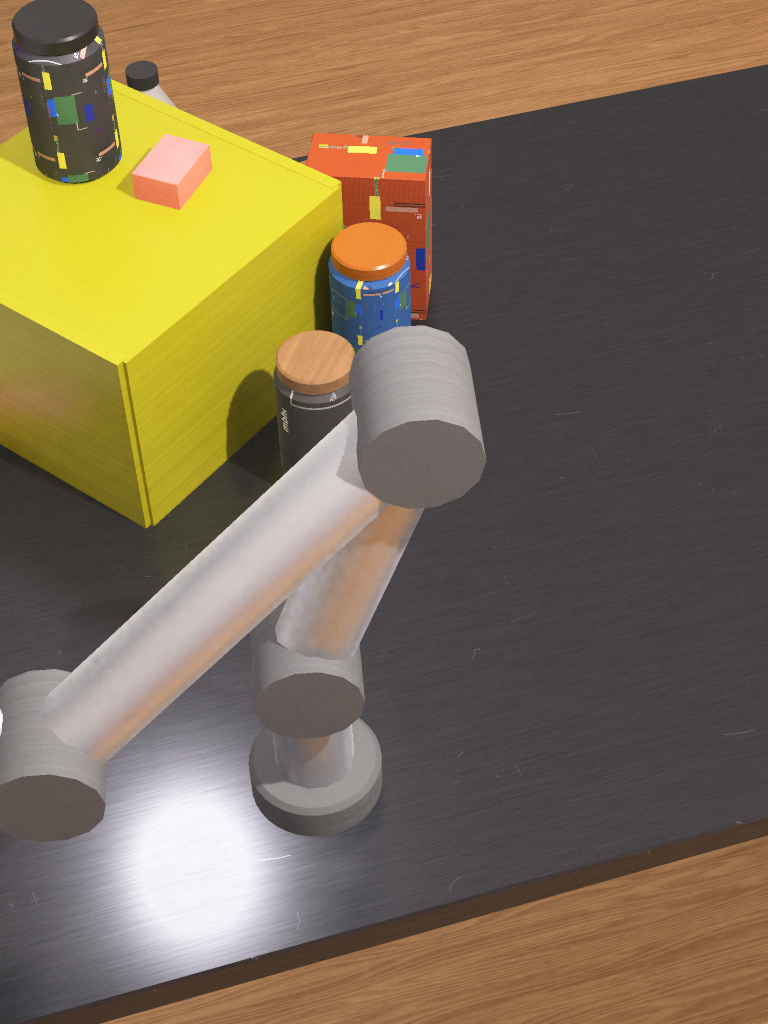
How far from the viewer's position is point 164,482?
4.898 feet

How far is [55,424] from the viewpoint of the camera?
149.3cm

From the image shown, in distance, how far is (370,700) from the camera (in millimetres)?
1382

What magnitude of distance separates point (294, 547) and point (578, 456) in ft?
1.793

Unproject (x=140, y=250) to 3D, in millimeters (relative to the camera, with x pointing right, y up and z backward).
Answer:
(-198, 212, -1464)

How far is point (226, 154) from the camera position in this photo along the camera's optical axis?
1.550 meters

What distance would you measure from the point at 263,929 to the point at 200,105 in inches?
96.29

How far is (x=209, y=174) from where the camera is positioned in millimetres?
1531

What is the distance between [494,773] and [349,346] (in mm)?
363

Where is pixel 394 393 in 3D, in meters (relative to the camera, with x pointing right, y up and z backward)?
(0.006, 0.068, -1.027)

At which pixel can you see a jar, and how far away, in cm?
[66,90], 145.2 cm

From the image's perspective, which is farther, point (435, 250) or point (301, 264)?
point (435, 250)

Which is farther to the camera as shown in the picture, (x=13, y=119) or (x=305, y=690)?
(x=13, y=119)

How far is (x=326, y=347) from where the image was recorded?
1.449 metres

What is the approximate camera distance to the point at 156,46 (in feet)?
11.732

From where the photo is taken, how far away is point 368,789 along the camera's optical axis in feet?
4.231

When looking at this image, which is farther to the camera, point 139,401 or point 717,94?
point 717,94

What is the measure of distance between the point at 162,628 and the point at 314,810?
25.7 cm
